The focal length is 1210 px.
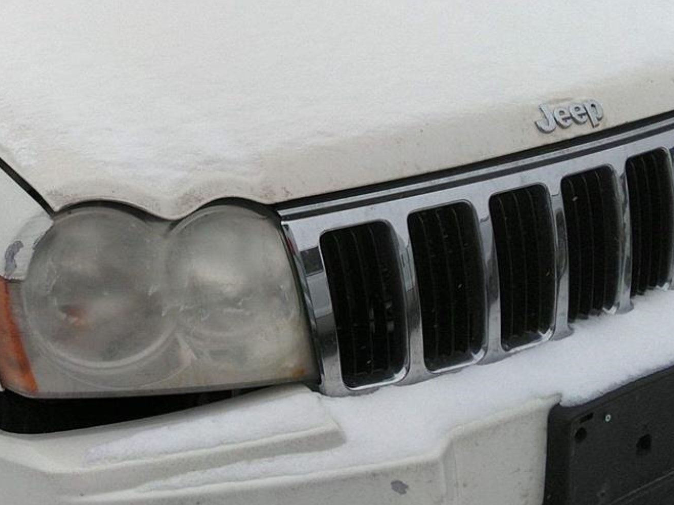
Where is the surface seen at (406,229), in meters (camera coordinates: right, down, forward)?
(0.10, -0.03, 1.74)

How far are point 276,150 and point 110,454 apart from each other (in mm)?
469

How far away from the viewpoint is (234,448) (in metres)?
1.57

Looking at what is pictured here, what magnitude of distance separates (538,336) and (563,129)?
1.04ft

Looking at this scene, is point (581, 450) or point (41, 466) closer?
point (41, 466)

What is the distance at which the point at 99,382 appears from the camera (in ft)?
5.15

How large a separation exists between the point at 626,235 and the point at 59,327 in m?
0.93

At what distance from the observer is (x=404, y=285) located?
1.73 metres

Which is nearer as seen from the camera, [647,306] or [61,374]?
[61,374]

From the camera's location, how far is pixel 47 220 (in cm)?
154

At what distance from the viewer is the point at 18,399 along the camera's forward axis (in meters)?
1.59

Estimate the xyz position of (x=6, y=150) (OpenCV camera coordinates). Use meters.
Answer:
(-0.45, -0.14, 1.60)

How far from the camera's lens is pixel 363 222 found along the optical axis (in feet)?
5.63

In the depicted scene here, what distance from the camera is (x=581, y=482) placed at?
1.83m

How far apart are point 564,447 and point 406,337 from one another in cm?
28

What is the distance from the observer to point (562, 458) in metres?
1.79

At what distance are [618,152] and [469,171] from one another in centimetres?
30

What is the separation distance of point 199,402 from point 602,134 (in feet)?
2.58

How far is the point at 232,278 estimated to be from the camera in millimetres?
1638

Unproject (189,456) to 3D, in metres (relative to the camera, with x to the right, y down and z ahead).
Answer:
(-0.19, 0.26, 1.54)

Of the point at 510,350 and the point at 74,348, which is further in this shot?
the point at 510,350
